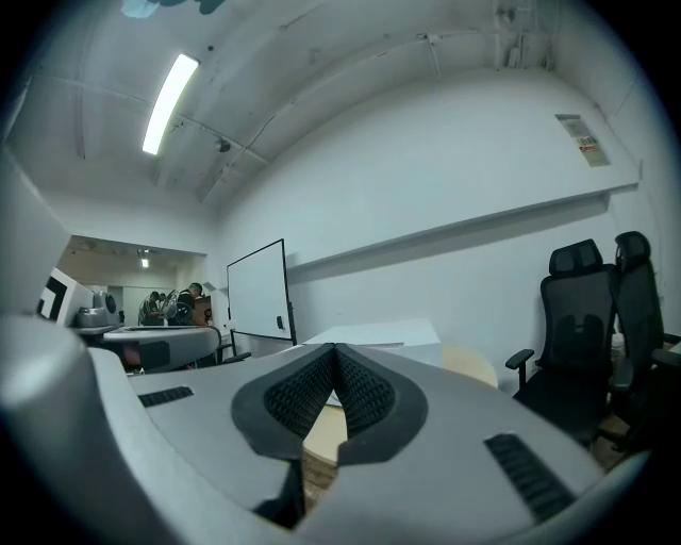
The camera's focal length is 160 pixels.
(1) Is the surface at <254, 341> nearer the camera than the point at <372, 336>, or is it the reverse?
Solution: The point at <372, 336>
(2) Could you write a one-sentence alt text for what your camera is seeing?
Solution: A fisheye view past a grey gripper with dark textured fingers shows a white-walled room with office chairs, a framed white board and people in the background.
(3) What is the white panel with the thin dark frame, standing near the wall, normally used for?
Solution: It looks like a whiteboard, which is normally used for writing and drawing with erasable markers.
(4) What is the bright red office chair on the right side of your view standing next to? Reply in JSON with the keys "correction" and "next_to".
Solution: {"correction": "The office chair on the right is black, not bright red.", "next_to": "another black office chair"}
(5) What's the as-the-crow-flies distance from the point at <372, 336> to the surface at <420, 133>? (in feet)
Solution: 4.8 feet
